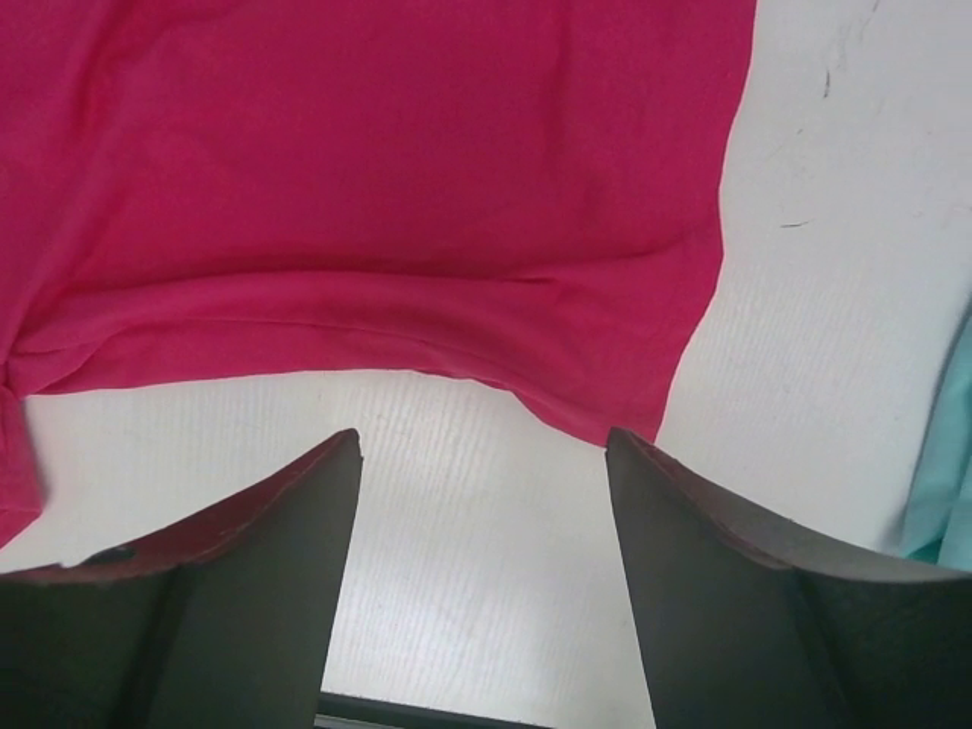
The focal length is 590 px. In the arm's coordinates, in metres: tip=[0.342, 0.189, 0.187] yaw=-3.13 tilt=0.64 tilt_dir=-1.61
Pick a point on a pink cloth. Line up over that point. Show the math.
Pink cloth: at (457, 189)
Going straight down, the gripper lands at: (474, 332)
Gap right in the image ~ -0.008 m
Gap up in the image ~ 0.071 m
Image right, in the arm's axes = (cos(yaw), sin(yaw)) = (cos(-3.13), sin(-3.13)) = (-1.000, -0.012)
Image up, in the arm's axes = (-sin(yaw), cos(yaw)) = (0.012, -1.000)
Move = gap right * image right + gap up * image up = -0.008 * (-1.000, -0.012) + 0.071 * (0.012, -1.000) = (0.009, -0.071) m
New position = tip + move = (0.342, 0.189) + (0.009, -0.071) = (0.351, 0.118) m
Length of the move = sqrt(0.009**2 + (-0.071)**2) = 0.072 m
Already lined up (within 0.02 m)? 0.072 >= 0.02, so no
